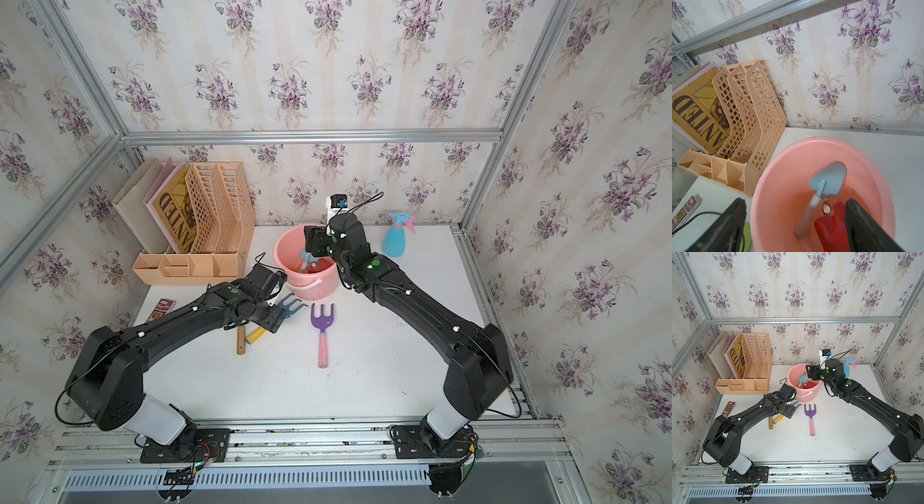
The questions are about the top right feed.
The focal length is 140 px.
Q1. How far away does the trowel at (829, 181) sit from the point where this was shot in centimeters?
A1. About 31.1 centimeters

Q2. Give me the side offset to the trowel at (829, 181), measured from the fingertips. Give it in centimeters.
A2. Right: 7.9 centimeters

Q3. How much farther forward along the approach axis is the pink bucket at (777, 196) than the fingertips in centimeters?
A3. About 13.2 centimeters

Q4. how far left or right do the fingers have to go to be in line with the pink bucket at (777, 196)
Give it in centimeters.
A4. Left: 3.2 centimeters

